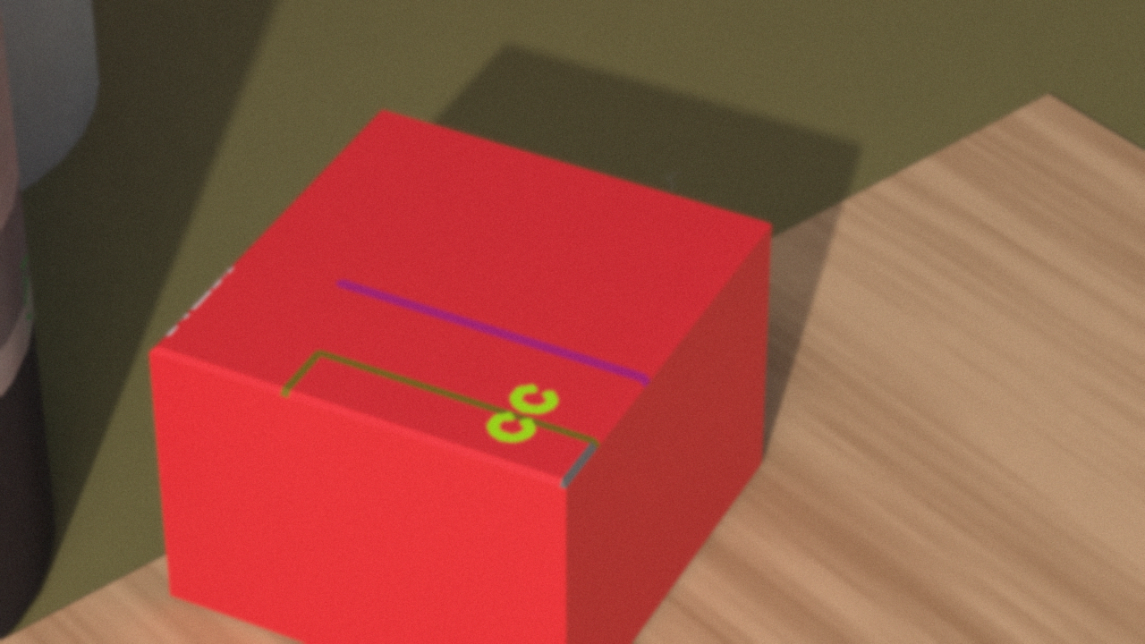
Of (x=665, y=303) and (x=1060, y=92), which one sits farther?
(x=1060, y=92)

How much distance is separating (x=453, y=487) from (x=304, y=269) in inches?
1.80

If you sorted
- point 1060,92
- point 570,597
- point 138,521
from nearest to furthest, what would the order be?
1. point 570,597
2. point 138,521
3. point 1060,92

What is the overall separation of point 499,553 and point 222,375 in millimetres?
46

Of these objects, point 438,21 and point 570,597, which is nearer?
point 570,597

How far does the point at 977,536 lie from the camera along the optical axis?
1.852 ft

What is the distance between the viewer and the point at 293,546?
0.534m

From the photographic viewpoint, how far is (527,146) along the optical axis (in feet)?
2.122

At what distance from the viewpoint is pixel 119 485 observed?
0.576m

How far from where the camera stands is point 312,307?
53.2 centimetres

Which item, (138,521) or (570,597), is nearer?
(570,597)

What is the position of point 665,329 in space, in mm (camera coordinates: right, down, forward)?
(13, 1, 528)

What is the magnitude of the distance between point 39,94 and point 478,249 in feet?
0.391

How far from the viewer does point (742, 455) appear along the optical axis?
1.858ft

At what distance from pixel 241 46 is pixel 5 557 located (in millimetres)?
156

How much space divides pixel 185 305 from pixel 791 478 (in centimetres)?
10.6

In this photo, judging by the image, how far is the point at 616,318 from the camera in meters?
0.530

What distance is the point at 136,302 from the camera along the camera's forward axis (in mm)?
612

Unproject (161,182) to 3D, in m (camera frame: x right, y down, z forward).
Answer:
(-0.069, -0.023, 0.638)

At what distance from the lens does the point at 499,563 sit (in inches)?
20.32

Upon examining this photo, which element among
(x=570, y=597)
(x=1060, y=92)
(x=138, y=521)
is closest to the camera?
(x=570, y=597)

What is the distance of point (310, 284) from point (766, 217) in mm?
118

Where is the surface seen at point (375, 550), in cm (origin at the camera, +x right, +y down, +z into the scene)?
(-2.7, 3.2, 52.6)
